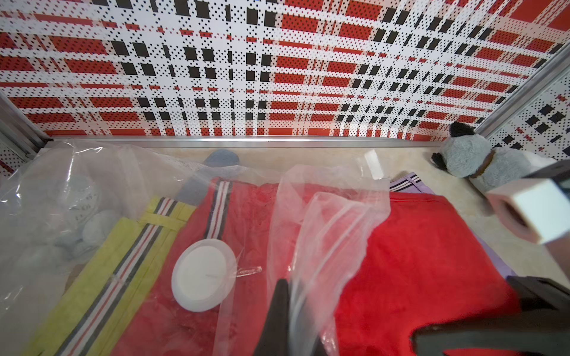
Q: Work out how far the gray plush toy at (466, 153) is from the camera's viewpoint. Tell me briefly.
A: That's 510mm.
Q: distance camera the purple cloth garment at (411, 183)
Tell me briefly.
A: It's about 487mm away.
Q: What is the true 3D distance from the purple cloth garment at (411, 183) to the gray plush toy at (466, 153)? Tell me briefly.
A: Straight line: 171mm.
